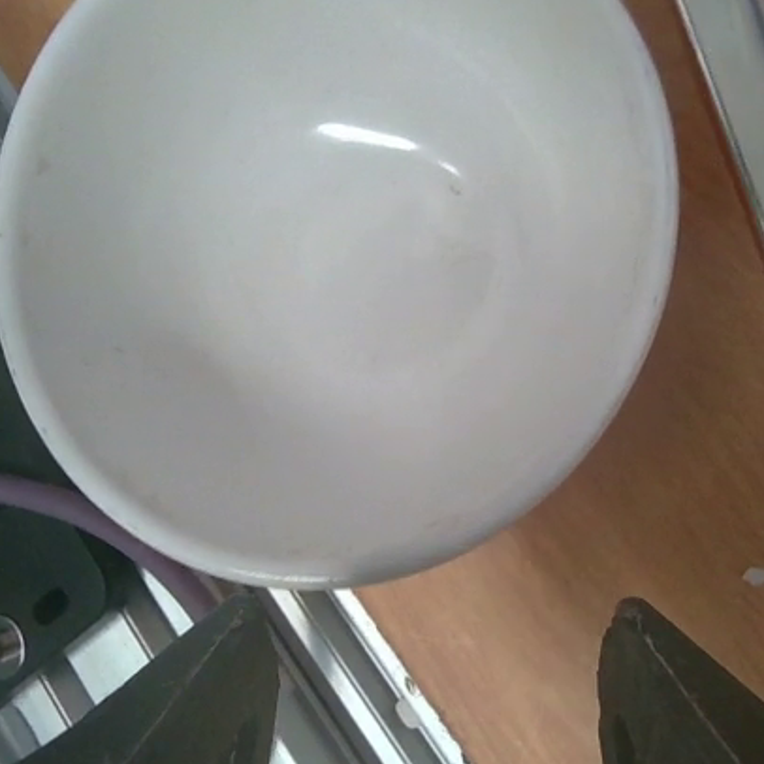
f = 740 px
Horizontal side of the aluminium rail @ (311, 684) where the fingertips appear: right
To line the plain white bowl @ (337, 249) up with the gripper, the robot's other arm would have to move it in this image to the right.
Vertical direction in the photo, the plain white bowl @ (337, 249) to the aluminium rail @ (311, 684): down.
